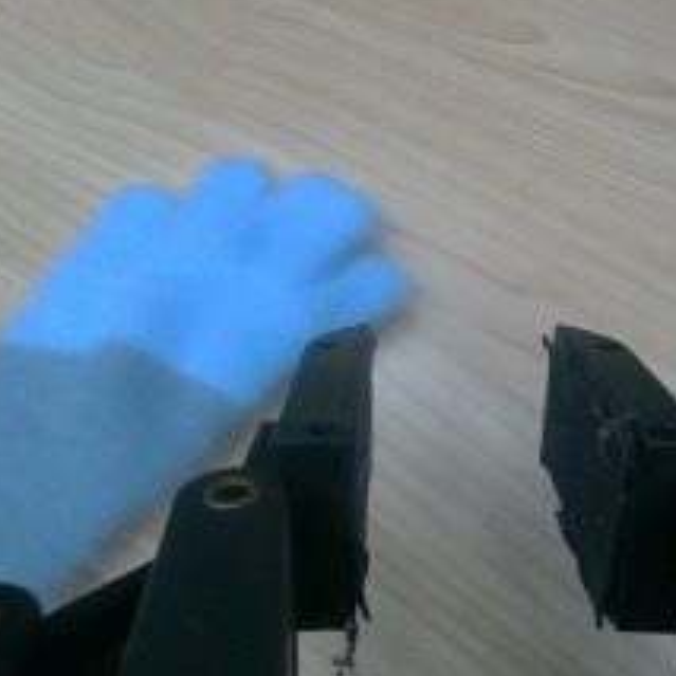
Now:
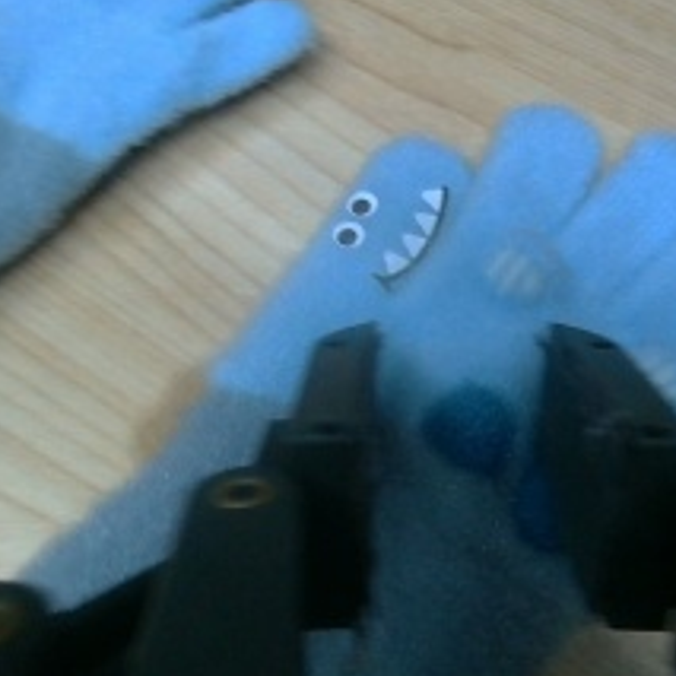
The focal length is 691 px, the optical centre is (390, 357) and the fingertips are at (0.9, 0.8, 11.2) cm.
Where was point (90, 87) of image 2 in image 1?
[237, 341]
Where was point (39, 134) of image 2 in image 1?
[204, 386]
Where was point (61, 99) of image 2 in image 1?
[217, 353]
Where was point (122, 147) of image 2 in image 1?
[267, 393]
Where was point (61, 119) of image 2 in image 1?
[219, 371]
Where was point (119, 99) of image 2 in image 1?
[259, 352]
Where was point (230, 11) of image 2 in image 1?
[341, 268]
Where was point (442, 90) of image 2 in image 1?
[511, 330]
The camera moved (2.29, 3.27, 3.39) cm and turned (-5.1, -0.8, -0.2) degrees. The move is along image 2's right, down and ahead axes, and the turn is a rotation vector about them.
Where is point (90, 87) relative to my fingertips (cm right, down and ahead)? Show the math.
Match in image 1: (237, 341)
Lens distortion: small
With the camera's turn undone = (237, 341) rotated by (5.1, 0.8, 0.2) degrees = (246, 279)
Parallax in y = 279 − 87 = 192 px
Pixels from centre = 279 − 357 = -78 px
Depth = (focal length × move down − pixels from centre × move ahead) / parallax = (691 × 3.27 − (-78) × 3.39) / 192 = (2259.57 − (-264.42)) / 192 = 2523.99 / 192 = 13.1 cm
Right of the camera = (x − centre x) × depth / focal length = (90 − 390) × 13.1 / 691 = -5.7 cm
Down from the camera = (y − centre y) × depth / focal length = (87 − 357) × 13.1 / 691 = -5.1 cm
Offset = (right, down, depth) − fingertips = (-5.7, -5.1, 13.1) − (0.9, 0.8, 11.2) = (-6.6, -5.9, 1.9) cm
If I closed now, would that point be between the fingertips? no
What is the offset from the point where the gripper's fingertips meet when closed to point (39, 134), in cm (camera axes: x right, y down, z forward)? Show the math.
Match in image 1: (204, 386)
Lens distortion: small
With the camera's turn undone = (204, 386) rotated by (5.1, 0.8, 0.2) degrees = (214, 324)
Parallax in y = 324 − 134 = 190 px
Pixels from centre = 324 − 357 = -33 px
Depth = (focal length × move down − pixels from centre × move ahead) / parallax = (691 × 3.27 − (-33) × 3.39) / 190 = (2259.57 − (-111.87)) / 190 = 2371.44 / 190 = 12.5 cm
Right of the camera = (x − centre x) × depth / focal length = (39 − 390) × 12.5 / 691 = -6.3 cm
Down from the camera = (y − centre y) × depth / focal length = (134 − 357) × 12.5 / 691 = -4.0 cm
Offset = (right, down, depth) − fingertips = (-6.3, -4.0, 12.5) − (0.9, 0.8, 11.2) = (-7.2, -4.8, 1.3) cm
If I closed now, would that point be between the fingertips? no
